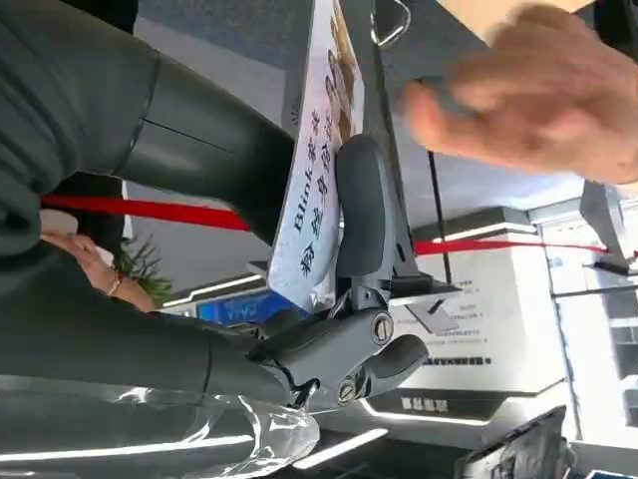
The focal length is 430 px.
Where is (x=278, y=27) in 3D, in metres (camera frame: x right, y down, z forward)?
(-0.148, -0.786, 1.606)

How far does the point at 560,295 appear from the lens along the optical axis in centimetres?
505.3

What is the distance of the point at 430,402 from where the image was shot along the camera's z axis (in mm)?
5231

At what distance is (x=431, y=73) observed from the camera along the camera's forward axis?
2038 mm

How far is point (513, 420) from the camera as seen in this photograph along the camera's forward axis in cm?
446.6

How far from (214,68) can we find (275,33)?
327mm

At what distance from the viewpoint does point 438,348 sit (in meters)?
5.269

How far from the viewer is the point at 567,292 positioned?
501.8cm

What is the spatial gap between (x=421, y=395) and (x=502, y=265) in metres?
1.903

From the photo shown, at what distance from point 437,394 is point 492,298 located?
1.368 m

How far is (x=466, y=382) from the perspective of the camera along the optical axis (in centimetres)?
501.0

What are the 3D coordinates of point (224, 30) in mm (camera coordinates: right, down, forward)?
(-342, -763, 1588)

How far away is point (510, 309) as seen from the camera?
4774 millimetres

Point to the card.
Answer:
[319, 170]
